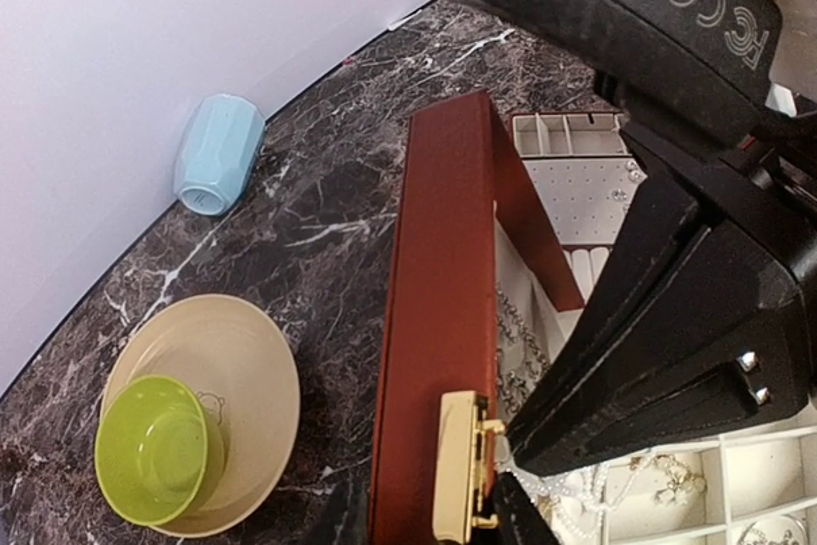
Q: The reddish-brown case located at (463, 165) is the target. Does the gold clasp need to go farther from the camera or closer to it to reach it? Answer with one word.
A: farther
Q: Hey, the gripper's getting a bit close to the reddish-brown case located at (463, 165) — which way should it scoot sideways to back off?
A: left
Q: Which direction in the image, down or up, should the gold clasp be moved toward the reddish-brown case located at (463, 165)?
A: up
